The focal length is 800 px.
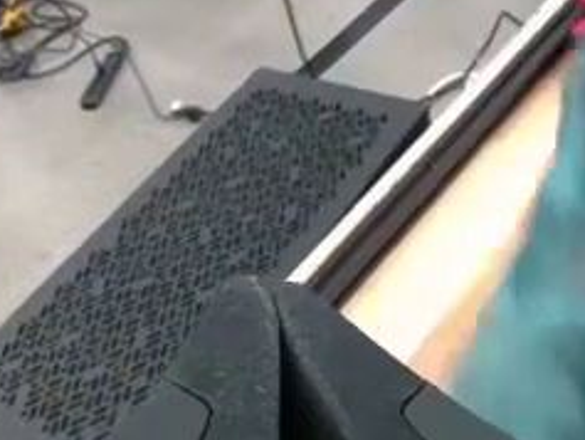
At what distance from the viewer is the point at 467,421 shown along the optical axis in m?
0.070

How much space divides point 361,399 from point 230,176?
2.770 feet

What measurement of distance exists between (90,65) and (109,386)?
1724mm

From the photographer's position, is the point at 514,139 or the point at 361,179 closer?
the point at 514,139

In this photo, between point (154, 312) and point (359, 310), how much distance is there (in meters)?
0.342

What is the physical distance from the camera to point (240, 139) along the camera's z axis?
37.70 inches

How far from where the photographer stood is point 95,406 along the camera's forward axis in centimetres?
71.8

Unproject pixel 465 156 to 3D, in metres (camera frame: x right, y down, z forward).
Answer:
(0.119, -0.045, 0.576)

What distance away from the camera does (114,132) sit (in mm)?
2022

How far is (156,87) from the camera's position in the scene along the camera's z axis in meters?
2.127

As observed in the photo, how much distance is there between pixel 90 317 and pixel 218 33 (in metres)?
1.606

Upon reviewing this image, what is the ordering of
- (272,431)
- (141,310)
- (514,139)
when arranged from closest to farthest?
(272,431)
(514,139)
(141,310)

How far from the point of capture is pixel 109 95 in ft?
7.039

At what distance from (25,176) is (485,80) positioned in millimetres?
1581

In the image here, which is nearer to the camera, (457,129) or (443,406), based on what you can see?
(443,406)

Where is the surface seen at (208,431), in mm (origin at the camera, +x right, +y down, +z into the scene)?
(-7, 17, 66)

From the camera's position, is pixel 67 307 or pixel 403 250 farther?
pixel 67 307

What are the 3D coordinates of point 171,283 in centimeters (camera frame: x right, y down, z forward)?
(-12.5, 6.4, 80.9)

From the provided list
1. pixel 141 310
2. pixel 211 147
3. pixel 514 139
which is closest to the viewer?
pixel 514 139

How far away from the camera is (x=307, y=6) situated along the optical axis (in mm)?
2231

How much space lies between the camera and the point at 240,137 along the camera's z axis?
3.155 ft

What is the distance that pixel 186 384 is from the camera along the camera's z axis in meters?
0.075

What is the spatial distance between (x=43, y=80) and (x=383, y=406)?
235.9 centimetres
